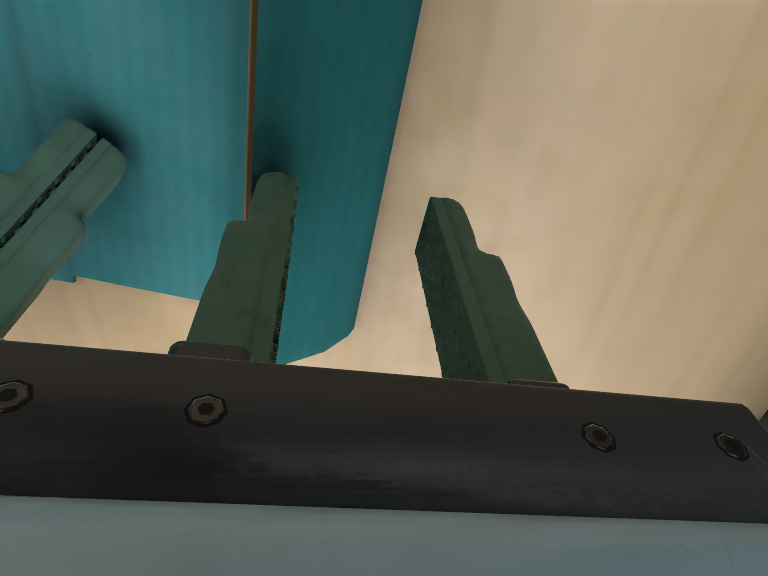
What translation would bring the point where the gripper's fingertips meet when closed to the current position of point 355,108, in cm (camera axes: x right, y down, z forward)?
(-0.2, -3.5, 0.7)

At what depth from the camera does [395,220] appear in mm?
209

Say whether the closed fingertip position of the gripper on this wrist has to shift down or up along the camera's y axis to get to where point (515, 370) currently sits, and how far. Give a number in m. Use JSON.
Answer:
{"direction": "down", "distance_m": 0.037}

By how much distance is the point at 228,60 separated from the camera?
17.1 centimetres

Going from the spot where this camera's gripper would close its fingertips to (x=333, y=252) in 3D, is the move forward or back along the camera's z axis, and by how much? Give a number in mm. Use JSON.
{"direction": "forward", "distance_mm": 40}

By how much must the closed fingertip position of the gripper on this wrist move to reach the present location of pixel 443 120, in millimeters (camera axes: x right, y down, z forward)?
(29, -39, 33)

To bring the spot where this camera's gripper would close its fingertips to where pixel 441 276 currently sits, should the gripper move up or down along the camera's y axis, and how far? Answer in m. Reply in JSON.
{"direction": "down", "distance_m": 0.019}

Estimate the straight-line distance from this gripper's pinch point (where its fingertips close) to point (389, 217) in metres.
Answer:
0.06

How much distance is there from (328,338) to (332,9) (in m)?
0.13

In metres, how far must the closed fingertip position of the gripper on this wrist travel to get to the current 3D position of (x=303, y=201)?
0.02

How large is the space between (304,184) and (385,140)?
1.57 inches

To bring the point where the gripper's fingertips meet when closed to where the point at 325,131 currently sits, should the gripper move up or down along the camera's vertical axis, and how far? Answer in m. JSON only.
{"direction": "up", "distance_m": 0.026}

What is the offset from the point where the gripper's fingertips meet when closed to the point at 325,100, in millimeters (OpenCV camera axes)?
(-10, -33, -5)

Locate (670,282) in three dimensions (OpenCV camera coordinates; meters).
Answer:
(0.125, -0.002, 0.219)

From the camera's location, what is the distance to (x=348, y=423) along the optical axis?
61mm

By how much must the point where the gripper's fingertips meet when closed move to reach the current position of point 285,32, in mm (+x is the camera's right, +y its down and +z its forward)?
(-17, -41, -28)

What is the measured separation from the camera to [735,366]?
0.25m

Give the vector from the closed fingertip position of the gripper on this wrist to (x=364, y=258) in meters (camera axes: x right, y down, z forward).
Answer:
(-0.001, 0.009, 0.061)

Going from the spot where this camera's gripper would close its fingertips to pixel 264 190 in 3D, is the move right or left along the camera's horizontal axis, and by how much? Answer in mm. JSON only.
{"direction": "left", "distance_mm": 24}
